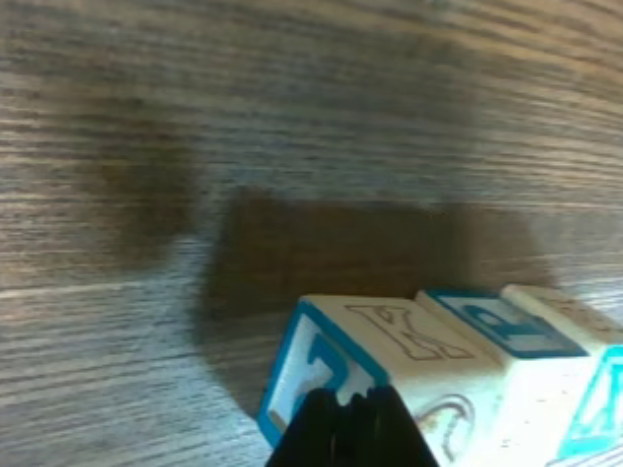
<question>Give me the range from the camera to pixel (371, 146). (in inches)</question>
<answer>4.7in</answer>
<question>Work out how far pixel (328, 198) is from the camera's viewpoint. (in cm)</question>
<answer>11.9cm</answer>
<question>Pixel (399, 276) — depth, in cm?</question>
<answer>13.8cm</answer>
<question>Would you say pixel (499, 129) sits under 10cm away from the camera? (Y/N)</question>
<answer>N</answer>
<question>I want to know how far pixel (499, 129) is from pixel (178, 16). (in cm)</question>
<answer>7.6cm</answer>
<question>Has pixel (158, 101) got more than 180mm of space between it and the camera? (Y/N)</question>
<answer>N</answer>
